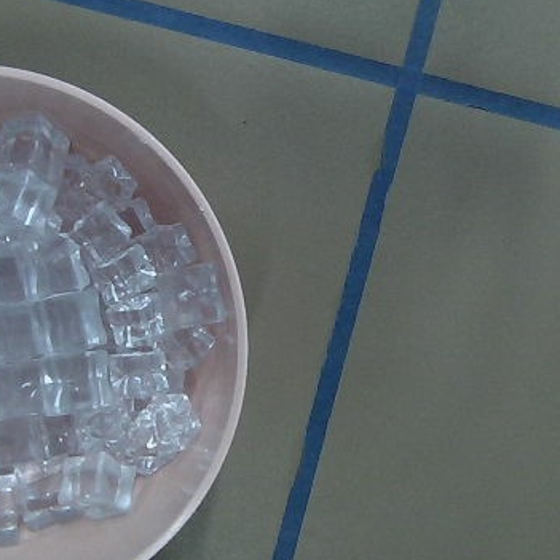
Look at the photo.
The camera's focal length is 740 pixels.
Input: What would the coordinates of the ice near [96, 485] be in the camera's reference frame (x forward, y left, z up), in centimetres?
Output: (31.1, 6.9, -7.5)
